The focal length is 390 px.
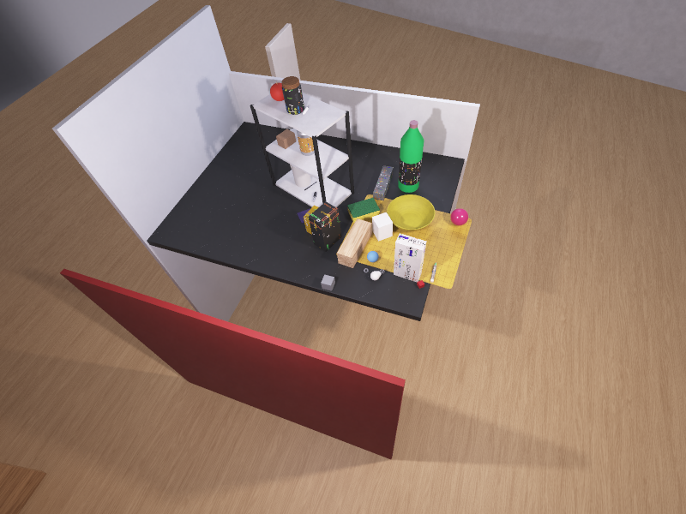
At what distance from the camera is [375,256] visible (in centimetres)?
141.4

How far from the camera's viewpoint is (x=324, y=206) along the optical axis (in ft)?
4.62

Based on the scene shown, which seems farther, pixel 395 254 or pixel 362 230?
pixel 362 230

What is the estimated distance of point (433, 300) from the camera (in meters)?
2.37

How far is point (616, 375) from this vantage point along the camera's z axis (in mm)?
2026

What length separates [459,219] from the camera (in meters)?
1.47

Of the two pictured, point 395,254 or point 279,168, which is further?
point 279,168

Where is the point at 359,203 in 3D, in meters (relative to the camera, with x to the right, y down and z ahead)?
(0.068, -0.218, 1.582)

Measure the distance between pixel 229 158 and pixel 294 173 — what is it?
42.3 cm

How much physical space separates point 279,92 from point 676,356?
2.39 meters

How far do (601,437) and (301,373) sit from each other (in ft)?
5.23

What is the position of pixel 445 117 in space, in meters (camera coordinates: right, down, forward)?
(0.426, -0.580, 1.618)

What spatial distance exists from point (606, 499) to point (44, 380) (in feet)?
9.69

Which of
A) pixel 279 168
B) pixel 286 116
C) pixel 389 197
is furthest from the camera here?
pixel 279 168

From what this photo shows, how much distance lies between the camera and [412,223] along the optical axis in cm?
153.8

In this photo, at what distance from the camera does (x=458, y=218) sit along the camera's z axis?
1471 millimetres

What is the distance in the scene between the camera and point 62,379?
223.4 cm

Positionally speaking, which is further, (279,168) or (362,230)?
(279,168)

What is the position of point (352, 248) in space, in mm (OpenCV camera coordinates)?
(36, -29, 1405)

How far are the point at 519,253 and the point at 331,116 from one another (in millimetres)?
1732

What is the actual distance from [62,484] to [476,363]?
2.18m

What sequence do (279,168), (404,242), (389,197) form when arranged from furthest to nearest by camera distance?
1. (279,168)
2. (389,197)
3. (404,242)

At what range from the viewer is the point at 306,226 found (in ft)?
5.00
